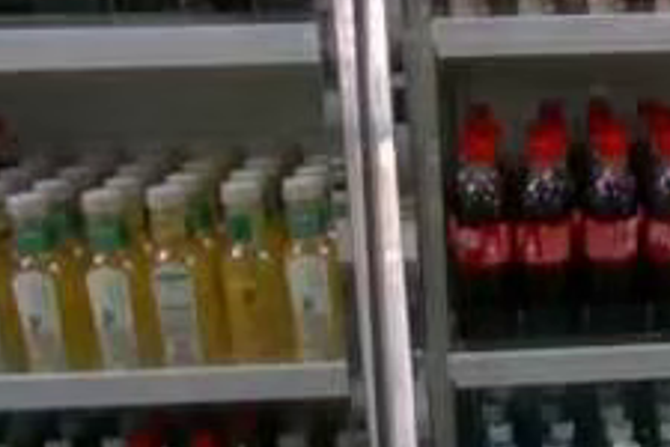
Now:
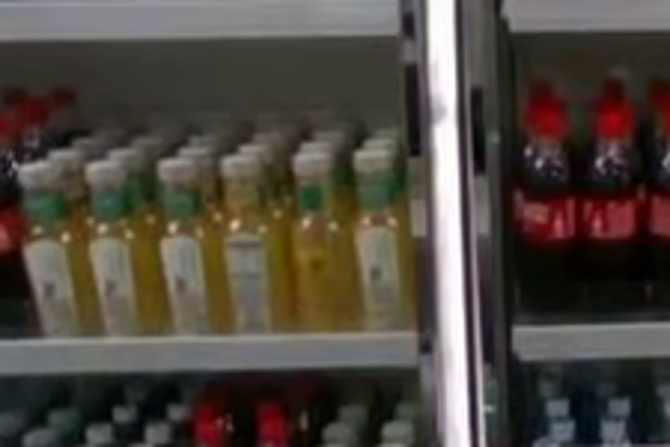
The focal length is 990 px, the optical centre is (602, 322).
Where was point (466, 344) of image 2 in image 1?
[404, 372]
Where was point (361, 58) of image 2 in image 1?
[285, 85]
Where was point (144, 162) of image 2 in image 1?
[69, 193]
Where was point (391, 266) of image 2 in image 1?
[324, 295]
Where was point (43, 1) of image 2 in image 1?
out of view
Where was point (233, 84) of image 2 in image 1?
[167, 111]
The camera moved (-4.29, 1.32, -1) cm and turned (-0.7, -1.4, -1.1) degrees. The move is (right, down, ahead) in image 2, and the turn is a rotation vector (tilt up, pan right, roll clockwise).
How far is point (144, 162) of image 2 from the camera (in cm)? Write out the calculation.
Match in image 1: (69, 193)
Lens distortion: small
Corrected for the turn = (69, 193) rotated by (0.7, 1.4, 1.1) degrees = (102, 173)
Parallax in x = 102 - 144 = -42 px
Pixels from centre = 102 - 602 = -500 px
Depth = (focal length × move right - pixels from centre × move ahead) / parallax = (990 × (-4.29) - (-500) × (-1)) / (-42) = (-4247.1 - 500) / (-42) = -4747.1 / (-42) = 113.0 cm
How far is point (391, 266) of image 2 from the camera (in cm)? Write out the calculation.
Match in image 1: (324, 295)
Lens distortion: small
Corrected for the turn = (324, 295) rotated by (0.7, 1.4, 1.1) degrees = (350, 278)
Parallax in x = 350 - 391 = -41 px
Pixels from centre = 350 - 602 = -252 px
Depth = (focal length × move right - pixels from centre × move ahead) / parallax = (990 × (-4.29) - (-252) × (-1)) / (-41) = (-4247.1 - 252) / (-41) = -4499.1 / (-41) = 109.7 cm
